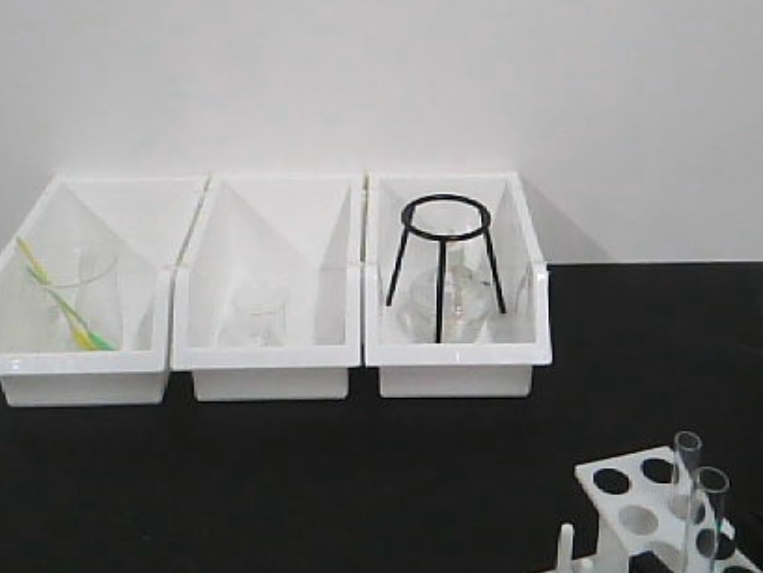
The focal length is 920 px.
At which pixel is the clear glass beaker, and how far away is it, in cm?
(258, 305), 90.3 cm
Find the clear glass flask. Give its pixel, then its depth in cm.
(469, 303), 86.3 cm
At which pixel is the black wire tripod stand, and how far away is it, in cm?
(443, 219), 94.5 cm
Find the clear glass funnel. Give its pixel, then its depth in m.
(92, 307), 0.914 m
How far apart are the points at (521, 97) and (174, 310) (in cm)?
38.9
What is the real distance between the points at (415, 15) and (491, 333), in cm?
31.1
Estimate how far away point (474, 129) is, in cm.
92.6
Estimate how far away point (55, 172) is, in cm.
92.9
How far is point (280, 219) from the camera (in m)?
0.94
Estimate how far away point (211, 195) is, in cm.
91.1
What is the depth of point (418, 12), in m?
0.87
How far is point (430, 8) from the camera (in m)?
0.87
